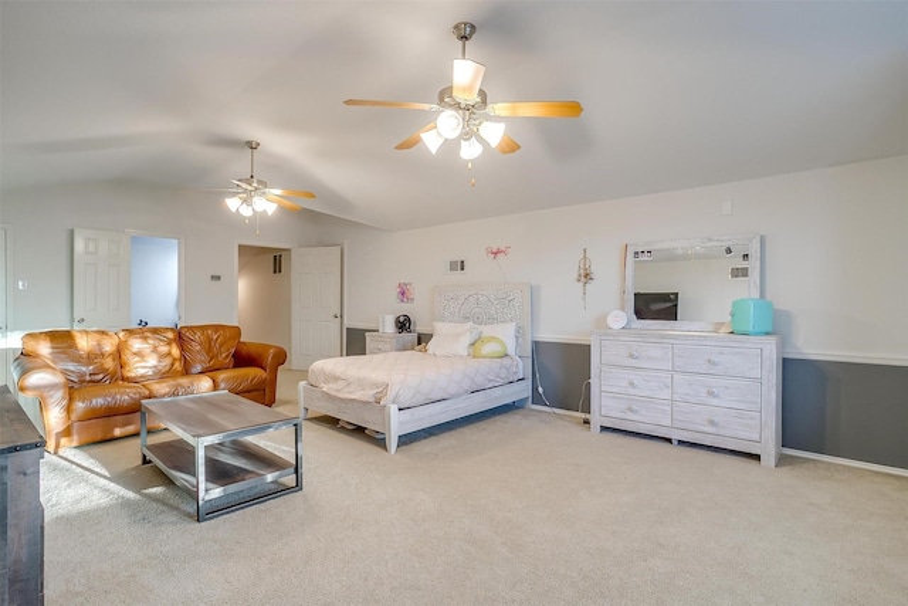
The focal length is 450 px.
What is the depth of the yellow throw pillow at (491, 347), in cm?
472.7
